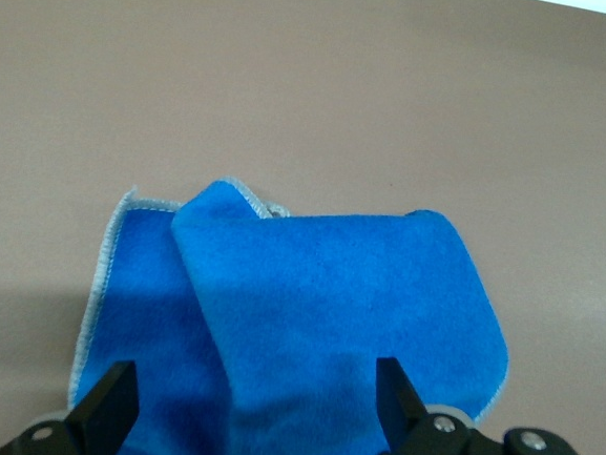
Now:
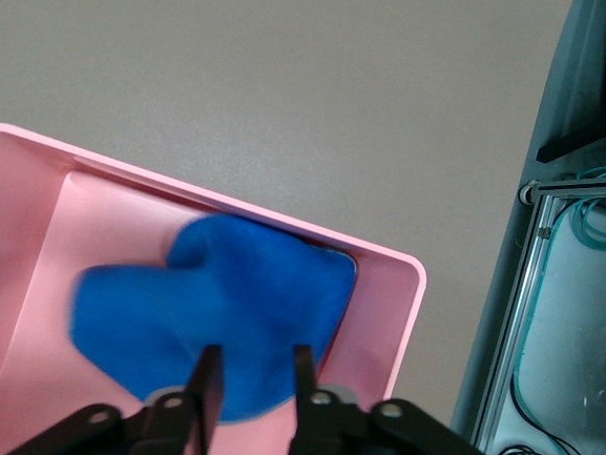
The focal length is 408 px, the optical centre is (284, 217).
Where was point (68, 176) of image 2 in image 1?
out of view
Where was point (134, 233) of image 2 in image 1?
out of view
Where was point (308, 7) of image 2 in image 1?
[591, 266]
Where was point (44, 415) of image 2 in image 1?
out of view
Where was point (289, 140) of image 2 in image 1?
out of view
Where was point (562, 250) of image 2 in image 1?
out of view
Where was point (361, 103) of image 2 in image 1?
out of view
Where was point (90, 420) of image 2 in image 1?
on the gripper
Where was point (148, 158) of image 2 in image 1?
out of view
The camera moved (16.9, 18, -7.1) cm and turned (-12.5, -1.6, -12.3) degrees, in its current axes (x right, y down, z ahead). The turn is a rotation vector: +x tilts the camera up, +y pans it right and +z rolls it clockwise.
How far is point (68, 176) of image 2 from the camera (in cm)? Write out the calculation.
Same point in image 1: out of view, so can't triangulate
Depth by eye ≈ 28.6 cm
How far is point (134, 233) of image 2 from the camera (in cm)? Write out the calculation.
Same point in image 1: out of view, so can't triangulate
Depth by eye ≈ 29.4 cm
